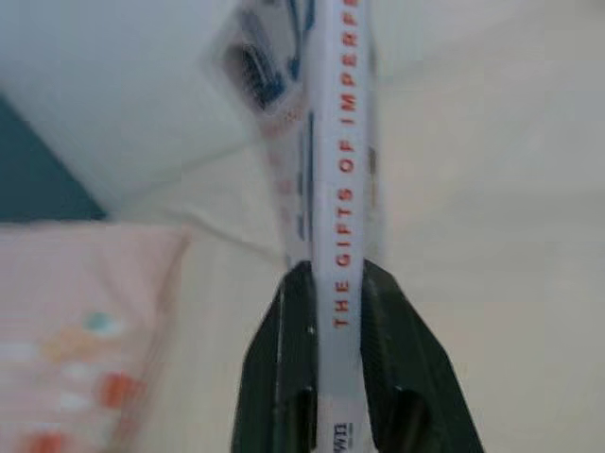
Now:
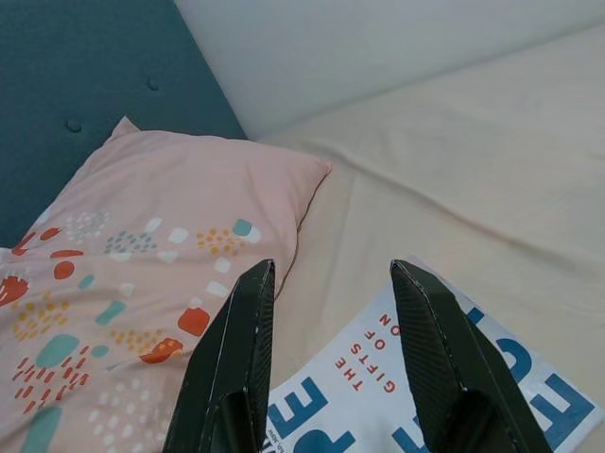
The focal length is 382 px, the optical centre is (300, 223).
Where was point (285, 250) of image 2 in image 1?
[150, 336]
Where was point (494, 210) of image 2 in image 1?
hidden
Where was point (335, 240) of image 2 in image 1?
[201, 313]
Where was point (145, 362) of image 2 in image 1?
out of view
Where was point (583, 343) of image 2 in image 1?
hidden
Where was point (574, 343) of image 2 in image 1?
hidden
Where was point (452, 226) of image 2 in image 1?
hidden
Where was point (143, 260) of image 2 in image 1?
out of view
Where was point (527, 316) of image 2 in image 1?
hidden
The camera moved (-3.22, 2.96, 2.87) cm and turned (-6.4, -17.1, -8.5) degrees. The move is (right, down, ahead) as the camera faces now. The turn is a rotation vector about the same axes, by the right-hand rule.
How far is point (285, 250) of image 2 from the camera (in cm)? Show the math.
In image 1: (150, 336)
Lens distortion: small
Without the rotation = (150, 336) rotated by (6.4, 17.1, 8.5) degrees = (262, 272)
Parallax in x = 262 - 285 = -23 px
Pixels from centre = 262 - 300 = -38 px
Depth = (focal length × move right - pixels from centre × move ahead) / parallax = (382 × (-3.22) - (-38) × 2.87) / (-23) = (-1230.04 - (-109.06)) / (-23) = -1120.98 / (-23) = 48.7 cm
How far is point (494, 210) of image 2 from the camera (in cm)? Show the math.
In image 1: hidden, so can't triangulate
Depth ≈ 40.4 cm
